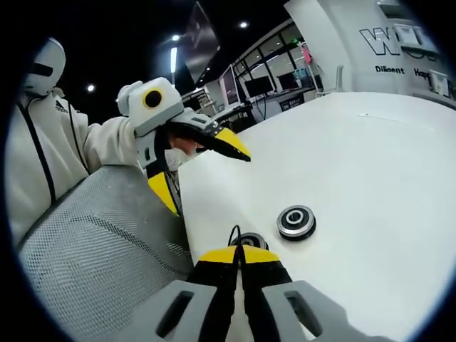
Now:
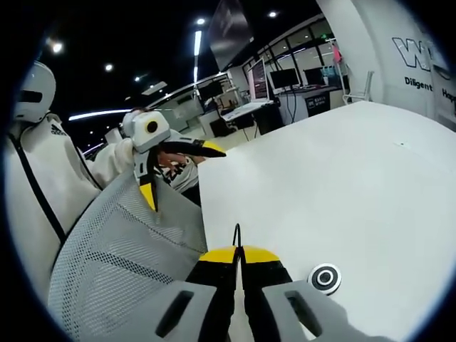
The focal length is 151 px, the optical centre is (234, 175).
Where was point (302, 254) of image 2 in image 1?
[271, 208]
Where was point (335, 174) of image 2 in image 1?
[299, 147]
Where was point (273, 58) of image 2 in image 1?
[248, 68]
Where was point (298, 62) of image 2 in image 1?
[272, 69]
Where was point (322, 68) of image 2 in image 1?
[294, 72]
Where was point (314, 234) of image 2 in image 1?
[281, 191]
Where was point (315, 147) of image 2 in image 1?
[282, 133]
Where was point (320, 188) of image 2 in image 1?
[286, 158]
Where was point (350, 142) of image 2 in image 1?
[315, 122]
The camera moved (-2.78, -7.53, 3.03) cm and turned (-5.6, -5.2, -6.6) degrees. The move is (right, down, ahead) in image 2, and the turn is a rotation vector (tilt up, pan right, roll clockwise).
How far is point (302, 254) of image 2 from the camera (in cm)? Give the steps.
In image 1: (271, 208)
Lens distortion: too large to triangulate
Depth ≈ 17.3 cm
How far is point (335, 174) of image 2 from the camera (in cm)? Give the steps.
In image 1: (299, 147)
Lens distortion: too large to triangulate
Depth ≈ 27.3 cm
